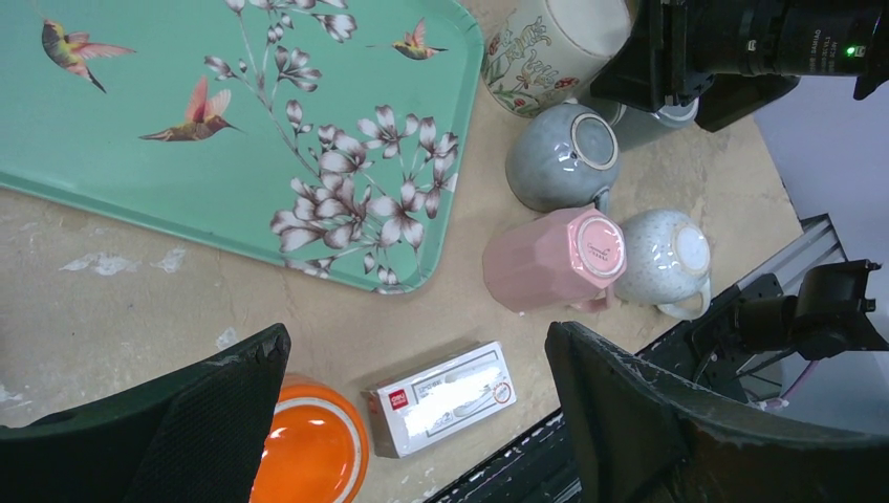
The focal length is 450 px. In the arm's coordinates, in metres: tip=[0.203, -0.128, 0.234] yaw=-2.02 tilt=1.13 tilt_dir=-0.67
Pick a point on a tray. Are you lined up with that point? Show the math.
Tray: at (298, 175)
Going straight down, the gripper lands at: (317, 353)
Offset right in the image ≈ -0.027 m
Offset up in the image ≈ 0.138 m
Image right, in the arm's axes = (cos(yaw), sin(yaw)) = (cos(-2.02), sin(-2.02)) = (-0.434, -0.901)
Image up, in the arm's axes = (-sin(yaw), cos(yaw)) = (0.901, -0.434)
Move = offset right × image right + offset up × image up = -0.027 × (-0.434, -0.901) + 0.138 × (0.901, -0.434) = (0.136, -0.036) m
New position = tip + move = (0.203, -0.128) + (0.136, -0.036) = (0.339, -0.164) m
Distance to move = √(0.136² + (-0.036)²) = 0.141 m
Lined up (within 0.02 m)? 0.141 ≥ 0.02, so no
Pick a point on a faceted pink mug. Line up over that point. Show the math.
Faceted pink mug: at (554, 262)
Going straight down, the gripper lands at: (317, 353)
Offset right in the image ≈ 0.155 m
Offset up in the image ≈ 0.067 m
Image right, in the arm's axes = (cos(yaw), sin(yaw)) = (cos(-2.02), sin(-2.02)) = (-0.434, -0.901)
Image up, in the arm's axes = (-sin(yaw), cos(yaw)) = (0.901, -0.434)
Move = offset right × image right + offset up × image up = 0.155 × (-0.434, -0.901) + 0.067 × (0.901, -0.434) = (-0.007, -0.169) m
New position = tip + move = (0.203, -0.128) + (-0.007, -0.169) = (0.196, -0.297) m
Distance to move = √((-0.007)² + (-0.169)²) = 0.169 m
Lined up already (within 0.02 m)? 0.169 ≥ 0.02, so no
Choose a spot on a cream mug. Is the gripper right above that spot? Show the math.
Cream mug: at (560, 37)
Going straight down, the gripper lands at: (317, 353)
Offset right in the image ≈ 0.163 m
Offset up in the image ≈ 0.259 m
Image right, in the arm's axes = (cos(yaw), sin(yaw)) = (cos(-2.02), sin(-2.02)) = (-0.434, -0.901)
Image up, in the arm's axes = (-sin(yaw), cos(yaw)) = (0.901, -0.434)
Move = offset right × image right + offset up × image up = 0.163 × (-0.434, -0.901) + 0.259 × (0.901, -0.434) = (0.163, -0.259) m
New position = tip + move = (0.203, -0.128) + (0.163, -0.259) = (0.366, -0.387) m
Distance to move = √(0.163² + (-0.259)²) = 0.306 m
Lined up (within 0.02 m)? 0.306 ≥ 0.02, so no
